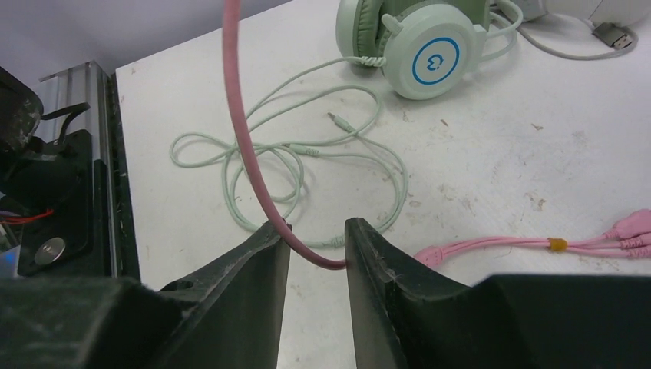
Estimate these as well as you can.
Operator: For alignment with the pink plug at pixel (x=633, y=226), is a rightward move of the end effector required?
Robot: yes
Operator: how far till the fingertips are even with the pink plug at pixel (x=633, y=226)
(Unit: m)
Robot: 0.062 m
